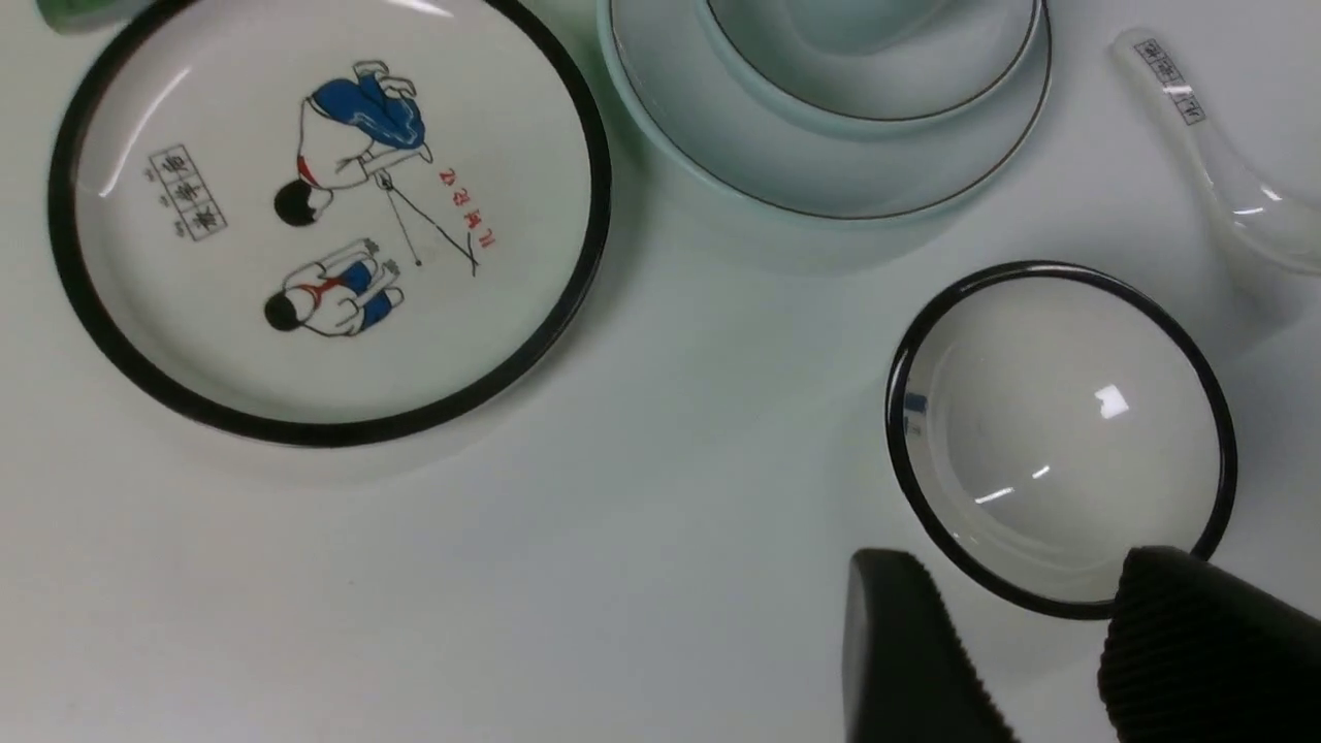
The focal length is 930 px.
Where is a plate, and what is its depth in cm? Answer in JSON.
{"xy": [332, 163], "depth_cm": 34.6}
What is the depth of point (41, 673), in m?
0.297
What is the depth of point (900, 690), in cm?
9.2
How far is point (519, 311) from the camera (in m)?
0.334
